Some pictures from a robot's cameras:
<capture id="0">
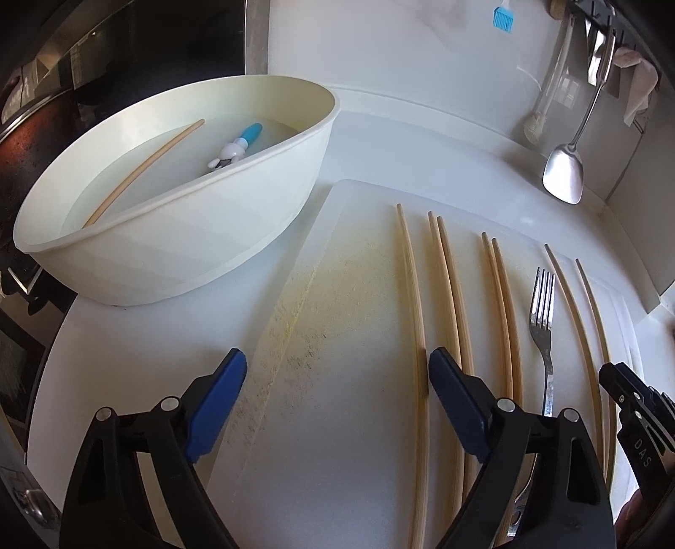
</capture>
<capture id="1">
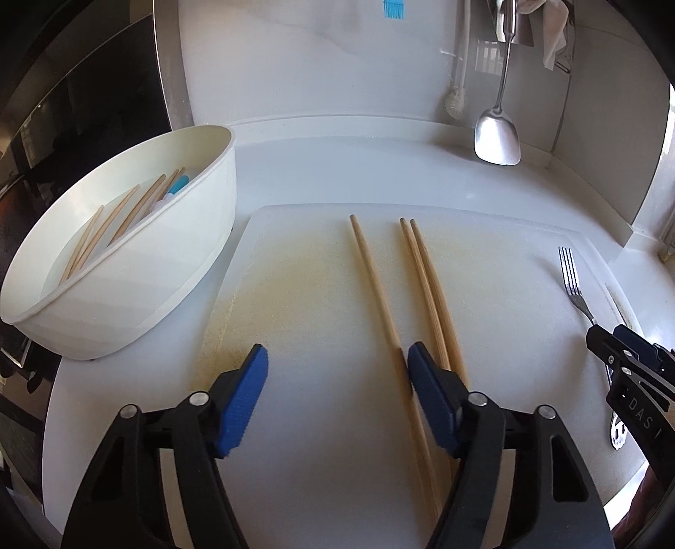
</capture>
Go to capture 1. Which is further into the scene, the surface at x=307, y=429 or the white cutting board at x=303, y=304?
white cutting board at x=303, y=304

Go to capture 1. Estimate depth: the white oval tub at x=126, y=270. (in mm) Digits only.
101

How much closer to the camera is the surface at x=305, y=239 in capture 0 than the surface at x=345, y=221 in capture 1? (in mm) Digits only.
31

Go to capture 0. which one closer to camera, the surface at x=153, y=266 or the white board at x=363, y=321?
surface at x=153, y=266

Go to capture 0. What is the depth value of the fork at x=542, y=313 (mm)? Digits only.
138

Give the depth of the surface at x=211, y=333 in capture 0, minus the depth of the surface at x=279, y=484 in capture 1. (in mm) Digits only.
41

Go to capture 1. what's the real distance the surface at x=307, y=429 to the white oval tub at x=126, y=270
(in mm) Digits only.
119

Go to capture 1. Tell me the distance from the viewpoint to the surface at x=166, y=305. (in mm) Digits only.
141

